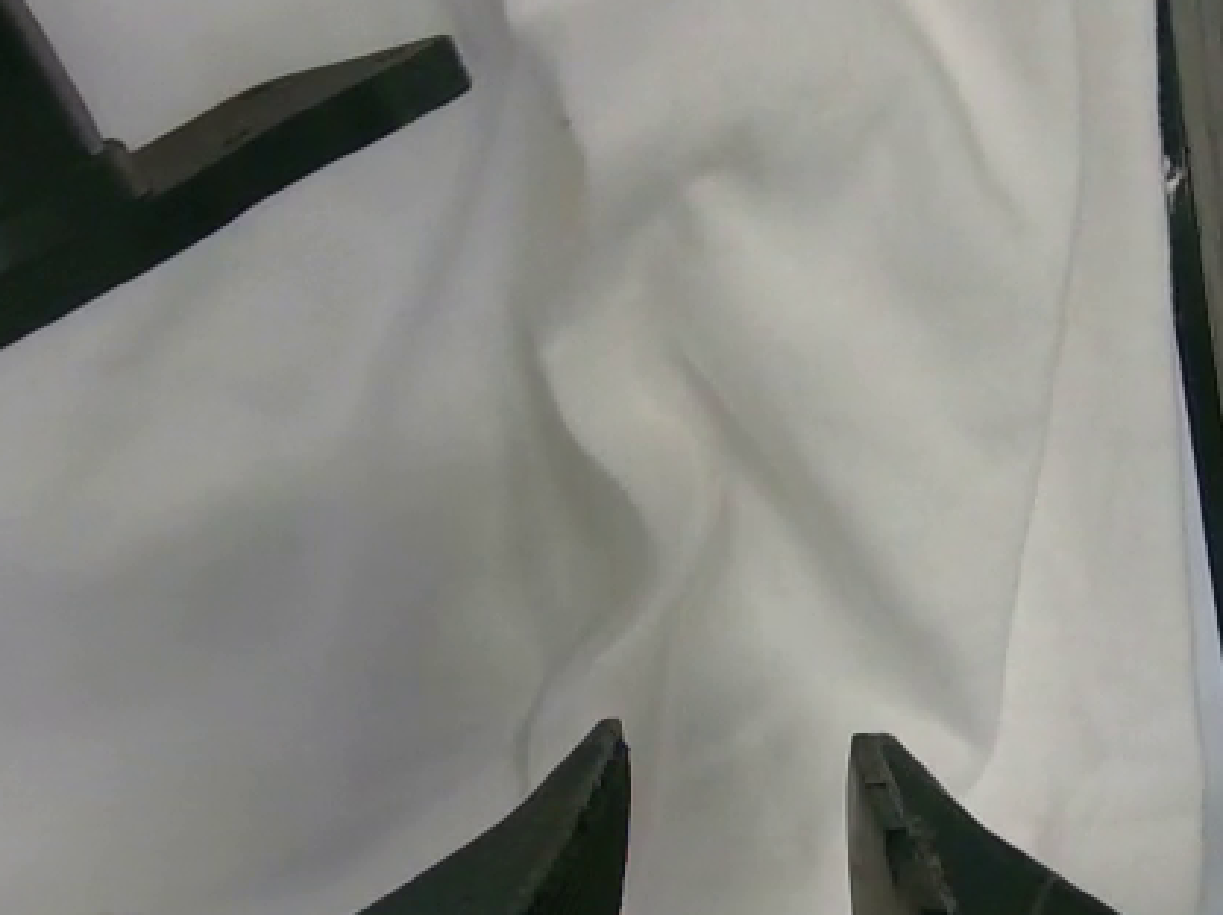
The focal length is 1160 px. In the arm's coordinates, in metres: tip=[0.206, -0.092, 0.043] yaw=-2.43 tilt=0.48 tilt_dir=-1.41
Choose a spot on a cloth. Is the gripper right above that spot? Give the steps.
Cloth: at (702, 394)
Spot straight below the gripper: (703, 655)
Offset right in the picture ≈ -0.001 m
Offset up in the picture ≈ 0.043 m
Picture right, in the arm's axes = (cos(yaw), sin(yaw)) = (cos(-2.43), sin(-2.43)) = (-0.757, -0.653)
Picture up, in the arm's axes = (-sin(yaw), cos(yaw)) = (0.653, -0.757)
Move = offset right × picture right + offset up × picture up = -0.001 × (-0.757, -0.653) + 0.043 × (0.653, -0.757) = (0.029, -0.032) m
New position = tip + move = (0.206, -0.092) + (0.029, -0.032) = (0.235, -0.124) m
Distance to move = √(0.029² + (-0.032)²) = 0.043 m
Lined up (within 0.02 m)? 0.043 ≥ 0.02, so no
